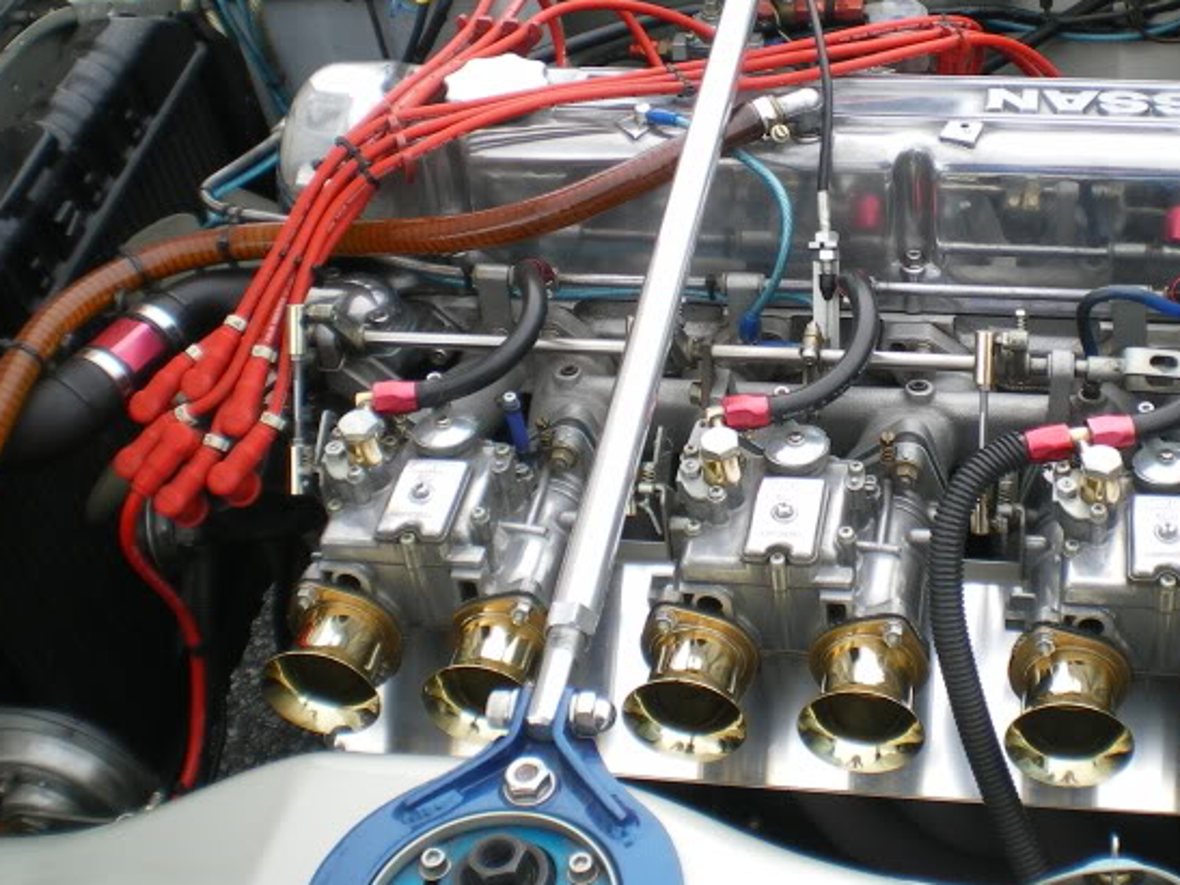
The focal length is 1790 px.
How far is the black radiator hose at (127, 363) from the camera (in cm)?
117.1
